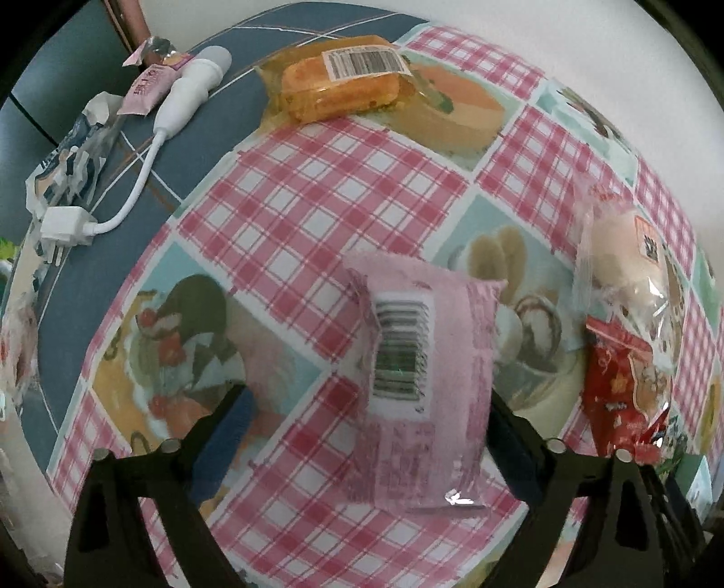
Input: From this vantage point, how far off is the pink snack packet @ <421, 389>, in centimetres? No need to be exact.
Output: The depth is 8 centimetres.
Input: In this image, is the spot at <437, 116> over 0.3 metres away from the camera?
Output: No.
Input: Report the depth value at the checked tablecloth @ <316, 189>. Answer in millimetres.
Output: It's about 133 millimetres away.
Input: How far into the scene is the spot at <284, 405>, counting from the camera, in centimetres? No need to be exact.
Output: It's 11 centimetres away.
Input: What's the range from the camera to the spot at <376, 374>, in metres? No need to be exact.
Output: It's roughly 0.09 metres from the lens.
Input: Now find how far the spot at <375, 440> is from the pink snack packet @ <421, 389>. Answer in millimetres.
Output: About 23 millimetres apart.
